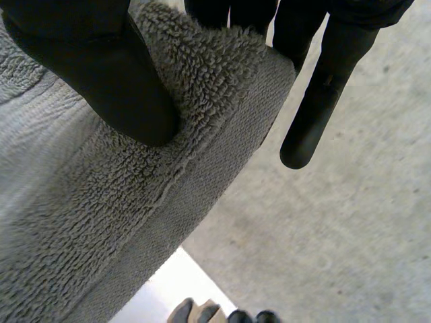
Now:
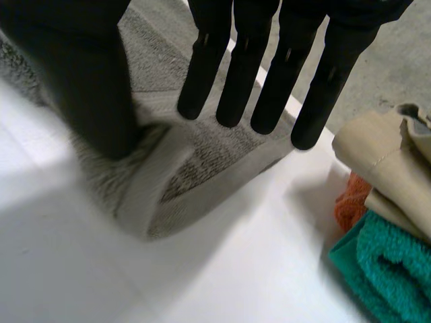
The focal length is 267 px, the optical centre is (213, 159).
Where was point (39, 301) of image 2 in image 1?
out of view
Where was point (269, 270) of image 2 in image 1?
out of view
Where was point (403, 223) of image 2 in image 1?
out of view
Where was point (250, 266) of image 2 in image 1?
out of view
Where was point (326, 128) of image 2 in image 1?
[190, 261]
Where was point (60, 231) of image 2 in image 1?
out of view
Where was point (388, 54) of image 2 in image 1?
[232, 207]
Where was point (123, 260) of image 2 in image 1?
out of view
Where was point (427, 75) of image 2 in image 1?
[259, 226]
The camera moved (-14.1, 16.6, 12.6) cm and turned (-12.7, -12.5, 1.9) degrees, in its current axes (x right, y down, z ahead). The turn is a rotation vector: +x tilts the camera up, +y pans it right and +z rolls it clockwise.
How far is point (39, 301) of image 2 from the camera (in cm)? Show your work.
Match in image 1: out of view, so can't triangulate
Depth ≈ 10.3 cm
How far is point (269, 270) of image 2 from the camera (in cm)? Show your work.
Match in image 1: out of view, so can't triangulate
Depth ≈ 16.6 cm
